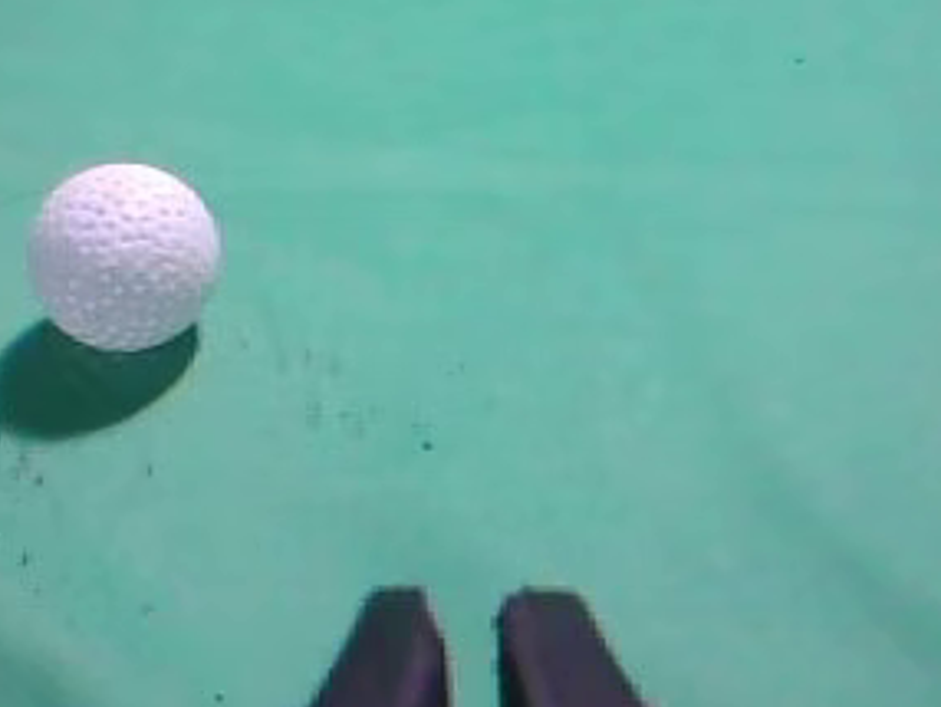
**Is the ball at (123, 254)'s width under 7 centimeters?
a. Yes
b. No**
a

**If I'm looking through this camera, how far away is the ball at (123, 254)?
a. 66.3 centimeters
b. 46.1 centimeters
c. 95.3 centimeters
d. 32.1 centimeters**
d

